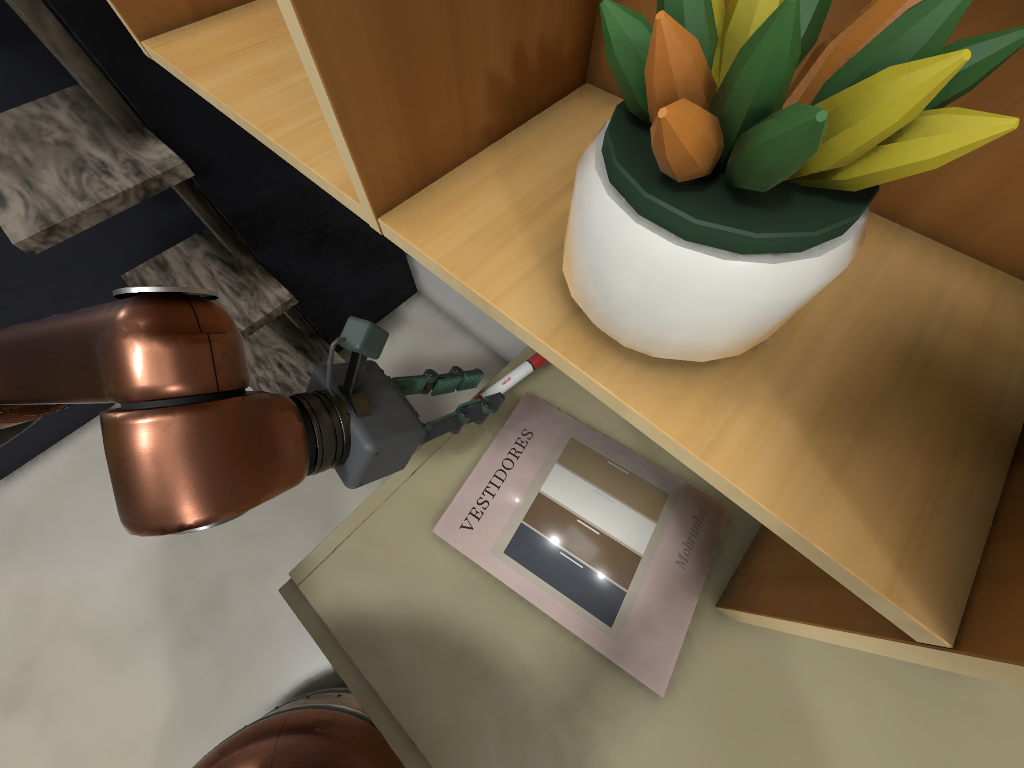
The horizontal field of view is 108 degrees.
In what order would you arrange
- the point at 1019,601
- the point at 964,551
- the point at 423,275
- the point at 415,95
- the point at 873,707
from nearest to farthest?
1. the point at 1019,601
2. the point at 964,551
3. the point at 415,95
4. the point at 873,707
5. the point at 423,275

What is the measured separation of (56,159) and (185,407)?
0.671m

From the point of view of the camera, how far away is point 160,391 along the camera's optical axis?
0.199 meters

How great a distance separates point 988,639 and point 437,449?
424 mm

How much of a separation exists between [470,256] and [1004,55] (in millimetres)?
256

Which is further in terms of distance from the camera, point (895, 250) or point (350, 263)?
point (350, 263)

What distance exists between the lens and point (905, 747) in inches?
13.23

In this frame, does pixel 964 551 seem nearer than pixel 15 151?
Yes

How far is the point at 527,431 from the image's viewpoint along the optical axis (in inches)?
18.06

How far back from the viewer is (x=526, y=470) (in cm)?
43.7

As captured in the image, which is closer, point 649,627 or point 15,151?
point 649,627

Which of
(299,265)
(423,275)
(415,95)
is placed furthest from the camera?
(423,275)

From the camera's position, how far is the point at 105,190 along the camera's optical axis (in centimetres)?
50.3

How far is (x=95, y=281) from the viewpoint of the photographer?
87.5 centimetres

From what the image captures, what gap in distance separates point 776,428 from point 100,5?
872mm

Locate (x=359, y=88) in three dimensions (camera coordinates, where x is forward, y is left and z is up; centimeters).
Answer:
(23.5, 9.7, 18.8)

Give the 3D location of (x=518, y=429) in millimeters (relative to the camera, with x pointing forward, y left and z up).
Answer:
(460, -8, -56)

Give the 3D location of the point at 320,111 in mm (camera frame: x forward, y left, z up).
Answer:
(373, 192, 274)

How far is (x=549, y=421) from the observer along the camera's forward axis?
465mm

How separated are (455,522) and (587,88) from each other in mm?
488

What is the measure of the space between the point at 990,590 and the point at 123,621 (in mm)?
1369

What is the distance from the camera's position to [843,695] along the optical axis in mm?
352

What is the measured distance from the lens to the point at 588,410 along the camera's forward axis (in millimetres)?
481
